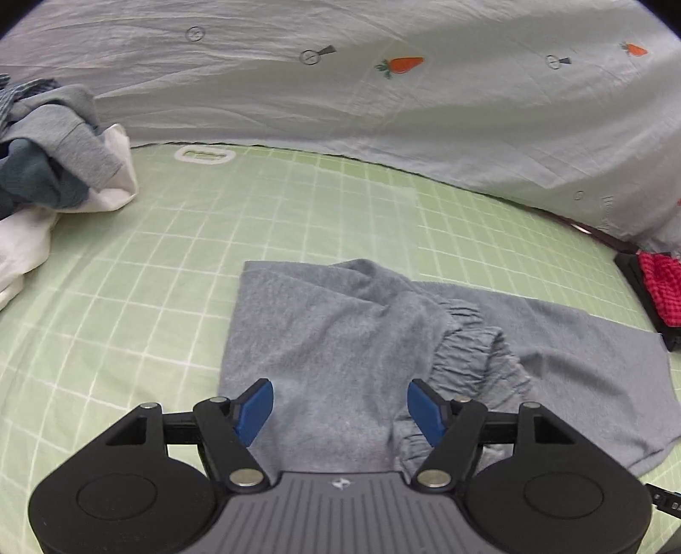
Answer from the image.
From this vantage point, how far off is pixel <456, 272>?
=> around 363 mm
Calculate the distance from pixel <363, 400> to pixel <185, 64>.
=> around 533 mm
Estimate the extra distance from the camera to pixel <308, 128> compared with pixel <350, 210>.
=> around 73 mm
